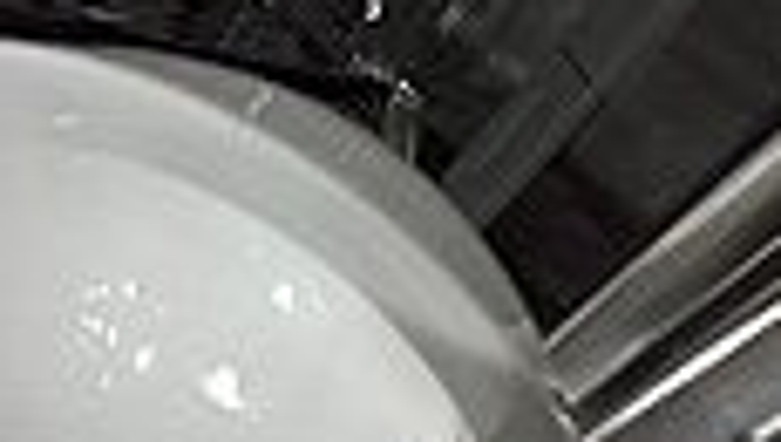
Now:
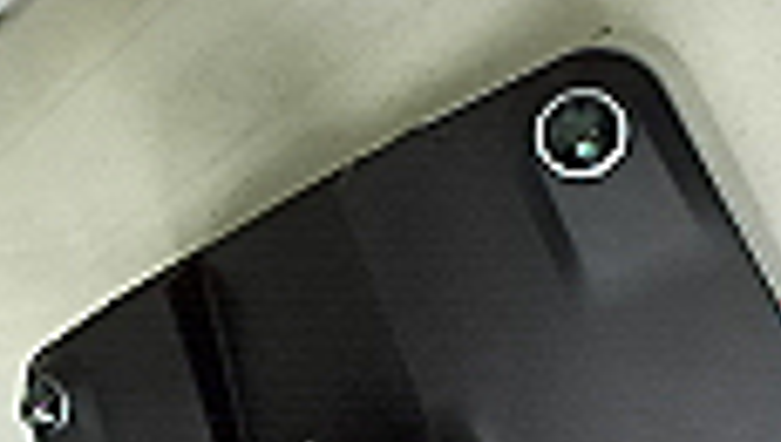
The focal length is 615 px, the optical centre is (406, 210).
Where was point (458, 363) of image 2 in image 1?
out of view
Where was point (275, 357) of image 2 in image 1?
out of view
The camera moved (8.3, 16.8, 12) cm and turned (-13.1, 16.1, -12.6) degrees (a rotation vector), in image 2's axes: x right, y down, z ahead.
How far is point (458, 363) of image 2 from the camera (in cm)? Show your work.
Same point in image 1: out of view, so can't triangulate
Estimated depth: about 40.2 cm
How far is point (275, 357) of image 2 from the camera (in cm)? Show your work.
Same point in image 1: out of view, so can't triangulate
Estimated depth: about 51.5 cm
